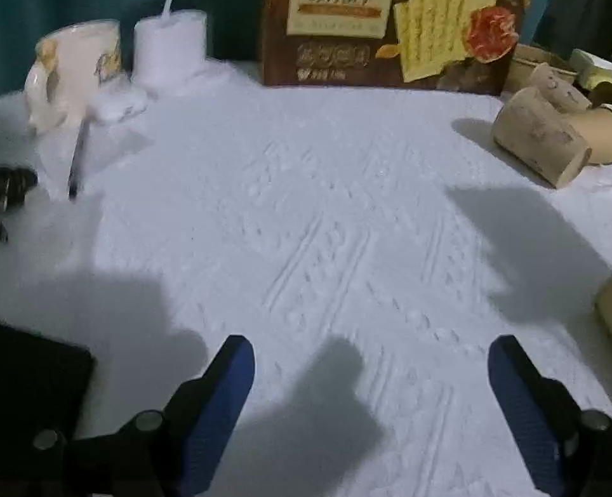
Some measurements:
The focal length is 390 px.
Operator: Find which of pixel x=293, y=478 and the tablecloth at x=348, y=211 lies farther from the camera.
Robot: the tablecloth at x=348, y=211
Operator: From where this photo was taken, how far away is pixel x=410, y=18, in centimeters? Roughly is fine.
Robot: 37 centimeters
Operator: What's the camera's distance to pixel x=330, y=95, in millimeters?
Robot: 406 millimeters
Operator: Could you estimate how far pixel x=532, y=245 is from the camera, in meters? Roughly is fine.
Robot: 0.25 meters
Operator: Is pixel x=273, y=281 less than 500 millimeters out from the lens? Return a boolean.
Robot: true
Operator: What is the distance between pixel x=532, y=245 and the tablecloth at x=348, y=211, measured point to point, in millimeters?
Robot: 139 millimeters
